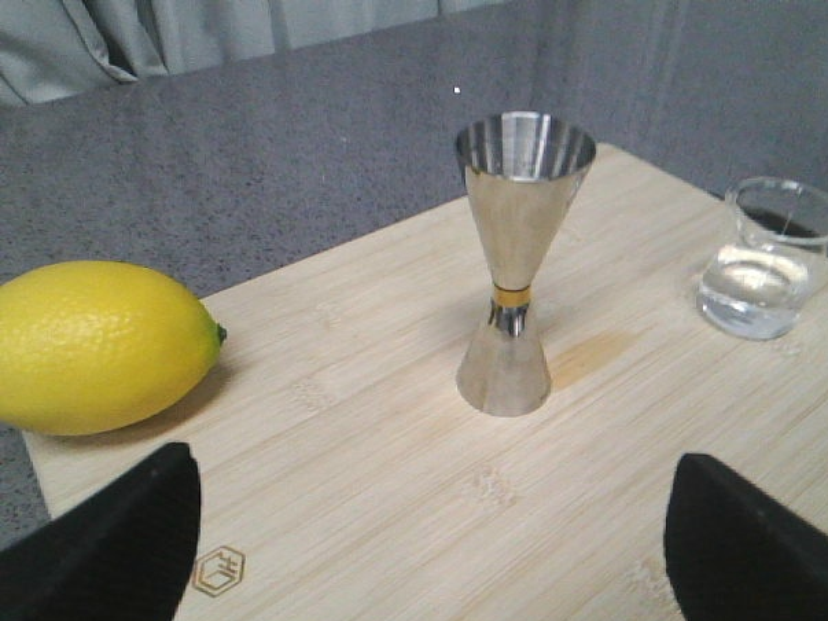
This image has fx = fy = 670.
Q1. From this vantage point, how far off is the lemon seen at <107, 340> in centimetres? Round it.
A1. 24 cm

Q2. From this vantage point, how far off is the pale board seen at <404, 522> in centimetres? Round it.
A2. 24 cm

Q3. how much to nudge the hand left or right for the lemon seen at <107, 340>
I need it in centimetres. Round it.
A3. Left: 11 cm

Q4. how far should the hand go to the side and up or down to be in front of the pale board seen at <404, 522>
I need it in centimetres. Round it.
A4. Left: 1 cm / down: 9 cm

